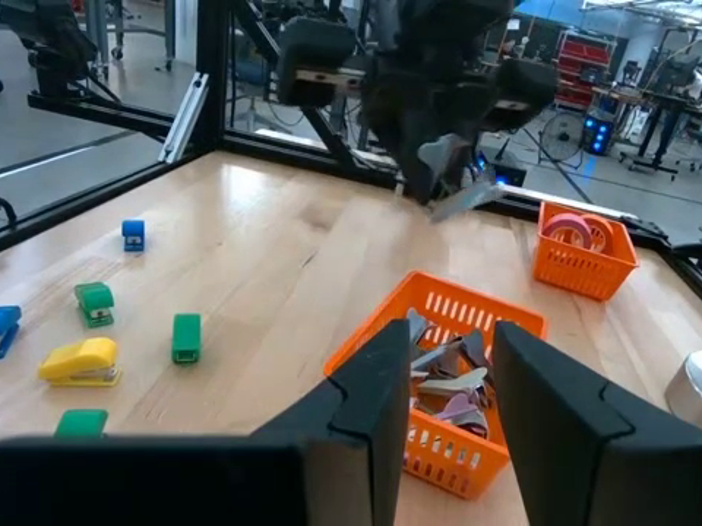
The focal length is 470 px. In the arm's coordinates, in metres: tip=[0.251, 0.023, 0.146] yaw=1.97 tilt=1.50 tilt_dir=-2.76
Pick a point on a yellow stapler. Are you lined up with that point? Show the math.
Yellow stapler: at (78, 366)
Spot straight below the gripper: below the picture
Offset right in the picture: about -0.179 m
Offset up in the picture: about 0.130 m
Picture right, in the arm's axes = (cos(yaw), sin(yaw)) = (cos(1.97), sin(1.97)) = (-0.389, 0.921)
Picture up, in the arm's axes = (-sin(yaw), cos(yaw)) = (-0.921, -0.389)
Move = offset right * picture right + offset up * picture up = -0.179 * (-0.389, 0.921) + 0.130 * (-0.921, -0.389) = (-0.050, -0.215) m
Goal = tip + move = (0.251, 0.023) + (-0.050, -0.215) = (0.201, -0.192) m
Distance to move = sqrt((-0.050)^2 + (-0.215)^2) = 0.221 m
Lined up (within 0.02 m)? 0.221 >= 0.02, so no
